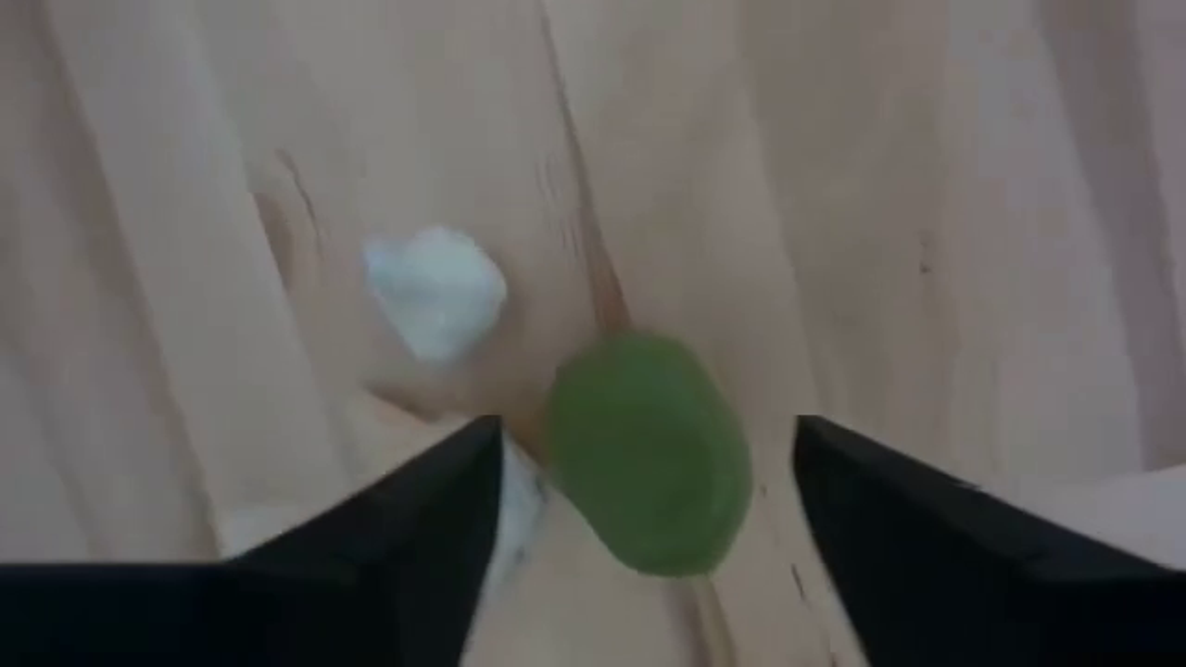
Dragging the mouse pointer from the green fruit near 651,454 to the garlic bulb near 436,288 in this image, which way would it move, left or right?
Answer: left
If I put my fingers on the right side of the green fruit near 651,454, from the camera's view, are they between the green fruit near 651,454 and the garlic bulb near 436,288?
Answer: no
